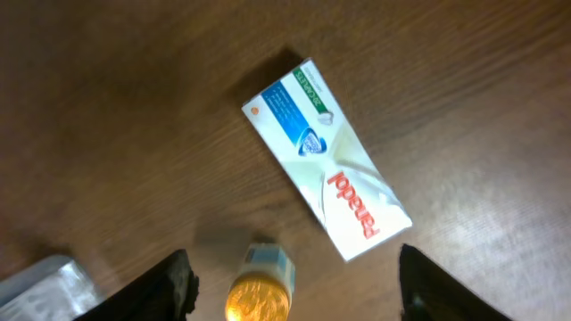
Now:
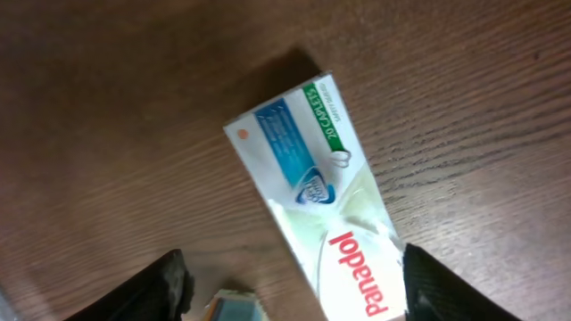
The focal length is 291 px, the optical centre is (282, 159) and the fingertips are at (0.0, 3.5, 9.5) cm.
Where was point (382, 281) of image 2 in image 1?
[371, 208]
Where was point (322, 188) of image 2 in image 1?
[316, 142]
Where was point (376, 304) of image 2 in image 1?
[371, 228]
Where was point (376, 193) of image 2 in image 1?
[356, 141]
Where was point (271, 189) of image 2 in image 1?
[280, 149]
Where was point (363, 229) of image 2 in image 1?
[351, 169]
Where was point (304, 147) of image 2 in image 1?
[300, 114]
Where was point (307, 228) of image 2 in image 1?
[310, 174]
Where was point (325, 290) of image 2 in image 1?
[330, 222]
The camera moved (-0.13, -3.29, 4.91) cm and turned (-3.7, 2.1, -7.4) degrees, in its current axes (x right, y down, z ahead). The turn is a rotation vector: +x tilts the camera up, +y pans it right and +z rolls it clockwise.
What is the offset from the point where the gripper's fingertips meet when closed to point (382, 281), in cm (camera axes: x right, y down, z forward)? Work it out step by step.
In image 1: (371, 208)
Lens distortion: small
With the camera's turn undone = (371, 208) rotated by (3.7, -2.1, 7.4) degrees = (353, 199)
Disparity in y = 199 - 281 = -82 px
Pixels from centre = 199 - 159 = 40 px
Depth = (focal length × move down - pixels from centre × move ahead) / disparity = (291 × (-3.29) - 40 × 4.91) / (-82) = (-957.39 - 196.4) / (-82) = -1153.79 / (-82) = 14.1 cm
Right of the camera = (x - centre x) × depth / focal length = (382 - 282) × 14.1 / 291 = 4.8 cm
Down from the camera = (y - centre y) × depth / focal length = (281 - 159) × 14.1 / 291 = 5.9 cm
Offset = (right, down, depth) - fingertips = (4.8, 5.9, 14.1) - (0.0, 3.5, 9.5) = (4.8, 2.4, 4.6) cm
If I closed now, would that point be between the fingertips? no
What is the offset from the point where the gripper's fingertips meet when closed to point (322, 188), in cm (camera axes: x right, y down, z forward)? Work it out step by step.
In image 1: (316, 142)
Lens distortion: small
With the camera's turn undone = (316, 142) rotated by (3.7, -2.1, 7.4) degrees = (309, 127)
Disparity in y = 127 - 188 = -61 px
Pixels from centre = 127 - 159 = -32 px
Depth = (focal length × move down - pixels from centre × move ahead) / disparity = (291 × (-3.29) - (-32) × 4.91) / (-61) = (-957.39 - (-157.12)) / (-61) = -800.27 / (-61) = 13.1 cm
Right of the camera = (x - centre x) × depth / focal length = (322 - 282) × 13.1 / 291 = 1.8 cm
Down from the camera = (y - centre y) × depth / focal length = (188 - 159) × 13.1 / 291 = 1.3 cm
Offset = (right, down, depth) - fingertips = (1.8, 1.3, 13.1) - (0.0, 3.5, 9.5) = (1.8, -2.2, 3.6) cm
If I closed now, would that point be between the fingertips? no
